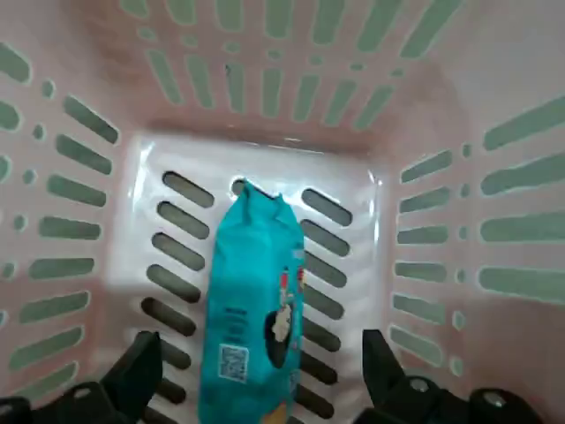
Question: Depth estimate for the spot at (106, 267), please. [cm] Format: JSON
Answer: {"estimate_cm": 18.3}

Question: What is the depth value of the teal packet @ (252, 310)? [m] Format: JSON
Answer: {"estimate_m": 0.144}

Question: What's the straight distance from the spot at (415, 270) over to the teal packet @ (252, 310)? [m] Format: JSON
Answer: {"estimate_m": 0.078}

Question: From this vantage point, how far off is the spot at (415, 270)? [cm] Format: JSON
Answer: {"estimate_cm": 16.0}

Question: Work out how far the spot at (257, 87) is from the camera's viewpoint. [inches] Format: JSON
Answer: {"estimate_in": 6.3}

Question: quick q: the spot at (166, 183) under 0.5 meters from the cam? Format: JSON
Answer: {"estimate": true}

